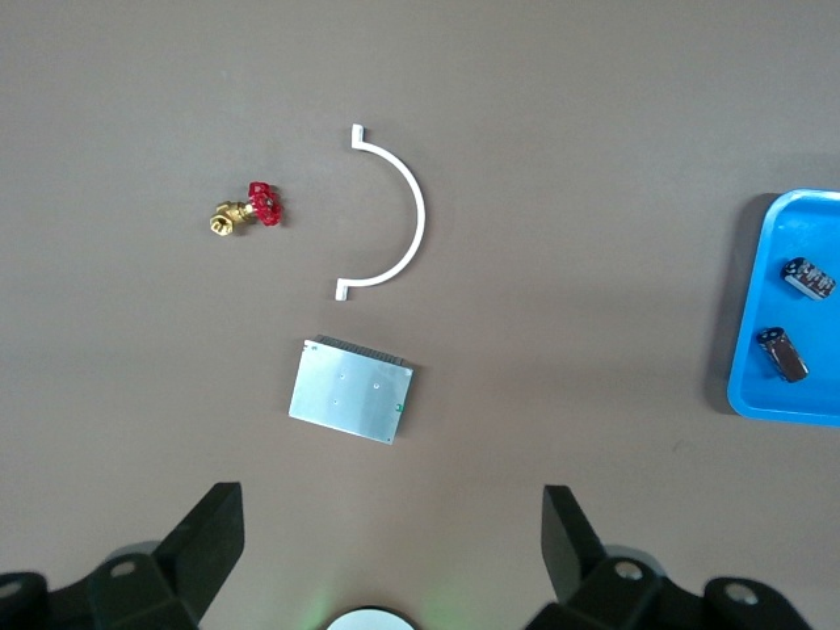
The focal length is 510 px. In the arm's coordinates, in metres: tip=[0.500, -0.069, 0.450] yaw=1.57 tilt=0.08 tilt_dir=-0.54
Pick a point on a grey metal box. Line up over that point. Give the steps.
Grey metal box: pixel (351, 387)
Spot straight below the gripper: (431, 313)
Offset right in the image ~ -0.095 m
Offset up in the image ~ -0.082 m
Image right, in the arm's axes = (cos(yaw), sin(yaw)) = (cos(1.57), sin(1.57)) = (0.001, 1.000)
Image up, in the arm's axes = (-sin(yaw), cos(yaw)) = (-1.000, 0.001)
Move = offset right * image right + offset up * image up = -0.095 * (0.001, 1.000) + (-0.082) * (-1.000, 0.001) = (0.082, -0.095) m
Goal = tip + move = (0.500, -0.069) + (0.082, -0.095) = (0.582, -0.164) m
Length of the move = sqrt(0.082**2 + (-0.095)**2) = 0.125 m
Lined up to begin with (within 0.02 m)? 0.125 >= 0.02, so no
